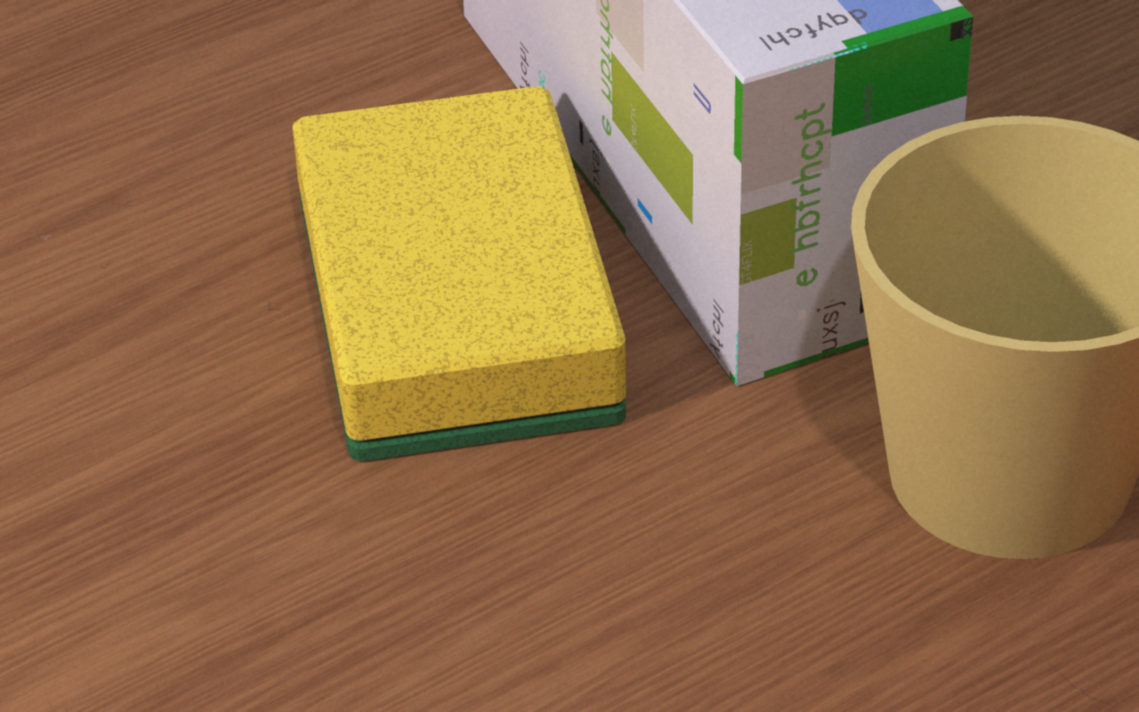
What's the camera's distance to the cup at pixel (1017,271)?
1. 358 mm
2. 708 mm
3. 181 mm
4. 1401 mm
2
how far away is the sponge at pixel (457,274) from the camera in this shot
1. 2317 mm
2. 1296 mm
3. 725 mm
3
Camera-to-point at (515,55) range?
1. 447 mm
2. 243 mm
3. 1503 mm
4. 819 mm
4
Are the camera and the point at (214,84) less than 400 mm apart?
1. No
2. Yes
1
